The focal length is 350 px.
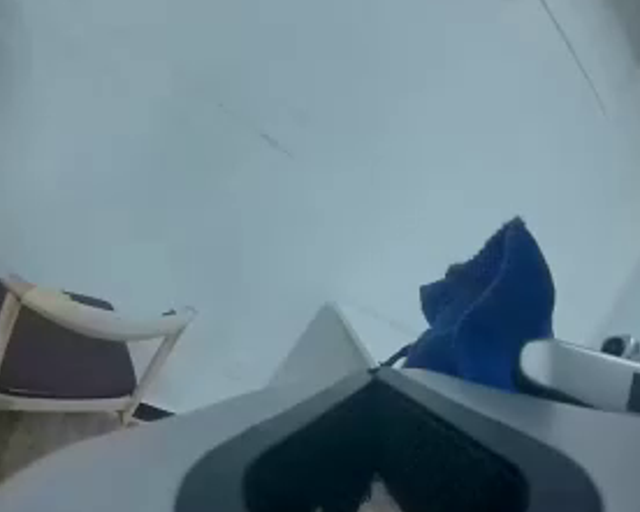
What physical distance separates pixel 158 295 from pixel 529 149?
1430 millimetres

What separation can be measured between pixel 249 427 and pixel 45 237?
110.9 cm

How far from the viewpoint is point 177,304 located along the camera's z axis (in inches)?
42.26

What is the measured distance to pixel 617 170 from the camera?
1.412m

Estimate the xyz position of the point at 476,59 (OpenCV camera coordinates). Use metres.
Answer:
(0.525, -0.662, 0.994)

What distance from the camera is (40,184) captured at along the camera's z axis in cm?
82.5

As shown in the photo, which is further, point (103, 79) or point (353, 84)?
point (353, 84)

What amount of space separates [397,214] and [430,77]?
1.526ft

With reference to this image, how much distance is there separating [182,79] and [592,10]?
1665mm

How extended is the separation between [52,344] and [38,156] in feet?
1.589

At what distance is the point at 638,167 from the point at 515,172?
1.059m

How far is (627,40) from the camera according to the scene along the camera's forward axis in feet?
3.684

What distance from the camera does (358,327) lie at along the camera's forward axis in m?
1.092

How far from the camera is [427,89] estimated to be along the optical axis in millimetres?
997

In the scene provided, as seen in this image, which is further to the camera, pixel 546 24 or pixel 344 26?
pixel 546 24

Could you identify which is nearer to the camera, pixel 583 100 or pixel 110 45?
pixel 110 45

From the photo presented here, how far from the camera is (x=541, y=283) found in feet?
0.430

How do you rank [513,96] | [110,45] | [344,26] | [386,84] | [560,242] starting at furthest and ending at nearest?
[560,242] → [513,96] → [386,84] → [344,26] → [110,45]

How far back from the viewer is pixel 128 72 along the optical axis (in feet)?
2.547

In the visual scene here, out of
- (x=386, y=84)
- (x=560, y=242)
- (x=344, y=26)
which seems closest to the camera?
(x=344, y=26)

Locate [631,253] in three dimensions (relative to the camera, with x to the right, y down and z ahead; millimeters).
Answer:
(1851, 47, 1644)

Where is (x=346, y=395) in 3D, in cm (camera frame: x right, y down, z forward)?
(0.7, 4.1, 10.0)

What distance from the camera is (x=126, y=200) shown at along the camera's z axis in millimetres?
908
